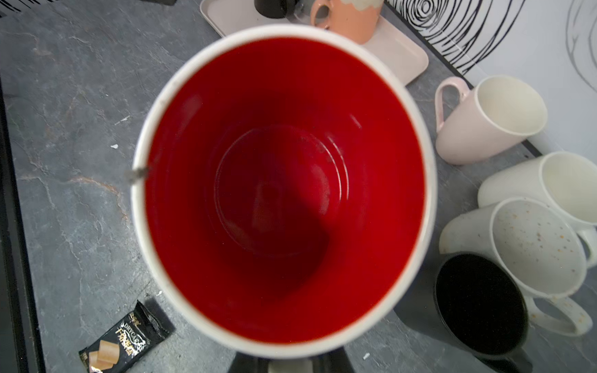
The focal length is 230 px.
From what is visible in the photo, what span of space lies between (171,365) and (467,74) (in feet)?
2.093

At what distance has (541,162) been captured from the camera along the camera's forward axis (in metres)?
0.269

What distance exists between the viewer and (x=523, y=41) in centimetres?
36.6

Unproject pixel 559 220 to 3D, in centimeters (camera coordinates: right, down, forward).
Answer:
(26.2, 3.2, 24.3)

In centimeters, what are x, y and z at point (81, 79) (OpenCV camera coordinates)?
(-37.4, -17.4, 37.7)

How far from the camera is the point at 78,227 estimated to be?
0.982ft

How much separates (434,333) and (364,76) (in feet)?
0.825

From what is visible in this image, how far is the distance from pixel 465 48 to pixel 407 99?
51.1cm

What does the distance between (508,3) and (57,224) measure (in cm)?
72.4

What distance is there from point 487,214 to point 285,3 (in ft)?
1.423

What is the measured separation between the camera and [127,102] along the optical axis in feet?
1.205

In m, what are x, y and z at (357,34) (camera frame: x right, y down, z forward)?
(0.106, -0.258, 0.414)

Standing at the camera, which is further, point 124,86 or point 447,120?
point 124,86

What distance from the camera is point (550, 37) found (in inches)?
13.44

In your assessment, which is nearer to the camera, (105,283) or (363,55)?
(363,55)

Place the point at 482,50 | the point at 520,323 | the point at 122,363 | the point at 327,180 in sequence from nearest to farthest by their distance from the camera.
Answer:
the point at 327,180
the point at 520,323
the point at 122,363
the point at 482,50

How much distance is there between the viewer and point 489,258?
222 millimetres

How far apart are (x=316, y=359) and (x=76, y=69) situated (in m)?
0.561

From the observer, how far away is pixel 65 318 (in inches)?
10.44

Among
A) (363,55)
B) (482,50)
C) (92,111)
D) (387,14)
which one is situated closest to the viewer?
(363,55)

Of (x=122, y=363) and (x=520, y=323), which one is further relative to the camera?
(x=122, y=363)

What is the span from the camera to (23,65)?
0.380 meters

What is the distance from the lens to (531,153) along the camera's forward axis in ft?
1.277
